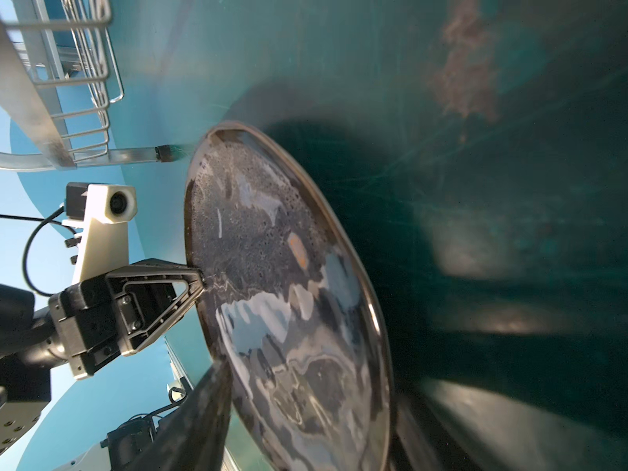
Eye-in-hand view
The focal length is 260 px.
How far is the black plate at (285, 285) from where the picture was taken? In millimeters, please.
105
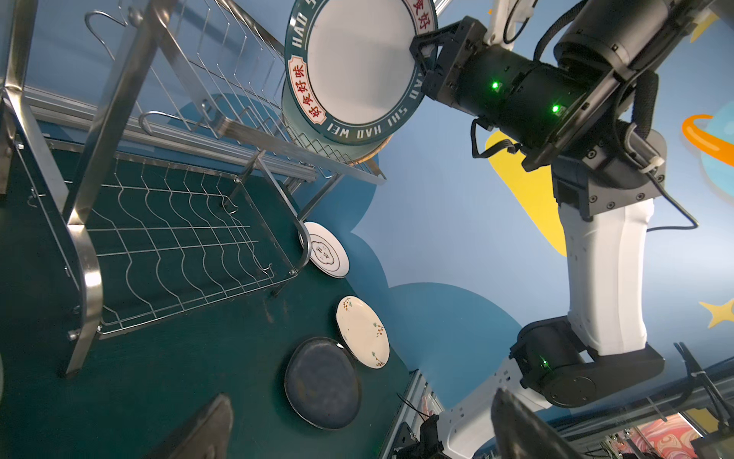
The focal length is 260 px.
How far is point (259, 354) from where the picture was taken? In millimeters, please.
446
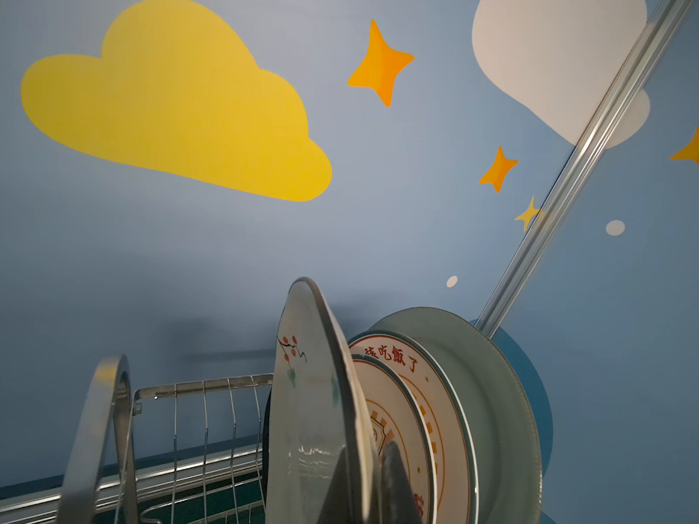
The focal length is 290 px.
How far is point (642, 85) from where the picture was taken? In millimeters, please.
481
